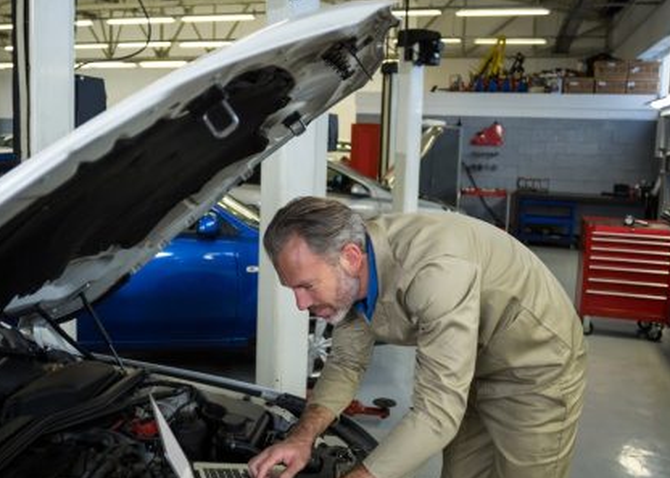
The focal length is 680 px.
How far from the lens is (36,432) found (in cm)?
138

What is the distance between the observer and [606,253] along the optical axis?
5.28 m

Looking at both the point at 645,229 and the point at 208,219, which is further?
the point at 645,229

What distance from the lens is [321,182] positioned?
320 centimetres

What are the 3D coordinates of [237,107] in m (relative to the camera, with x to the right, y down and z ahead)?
(-0.18, -0.25, 1.27)

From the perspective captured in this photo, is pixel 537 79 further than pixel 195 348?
Yes

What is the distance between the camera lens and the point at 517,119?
11042mm

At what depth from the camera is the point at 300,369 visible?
288 centimetres

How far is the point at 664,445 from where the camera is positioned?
143 inches

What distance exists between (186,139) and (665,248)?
15.7 ft

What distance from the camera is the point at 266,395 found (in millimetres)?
1966

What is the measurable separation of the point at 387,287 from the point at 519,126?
33.1ft

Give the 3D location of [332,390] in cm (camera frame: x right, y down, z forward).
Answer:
(-1, 38, 173)

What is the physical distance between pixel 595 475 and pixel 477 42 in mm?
15156

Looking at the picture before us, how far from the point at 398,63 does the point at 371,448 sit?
13.3 ft

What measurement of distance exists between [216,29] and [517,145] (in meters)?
10.1

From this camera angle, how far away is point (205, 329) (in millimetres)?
3995

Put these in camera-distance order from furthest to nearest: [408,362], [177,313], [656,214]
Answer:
1. [656,214]
2. [408,362]
3. [177,313]

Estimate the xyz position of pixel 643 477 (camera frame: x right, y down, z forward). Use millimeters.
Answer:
(1384, 1075, 3275)

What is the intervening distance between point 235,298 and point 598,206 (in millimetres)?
7743

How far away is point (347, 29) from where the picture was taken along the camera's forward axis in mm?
1118

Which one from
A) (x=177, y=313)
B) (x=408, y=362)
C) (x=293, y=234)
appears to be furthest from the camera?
(x=408, y=362)

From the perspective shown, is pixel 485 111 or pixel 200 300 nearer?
pixel 200 300
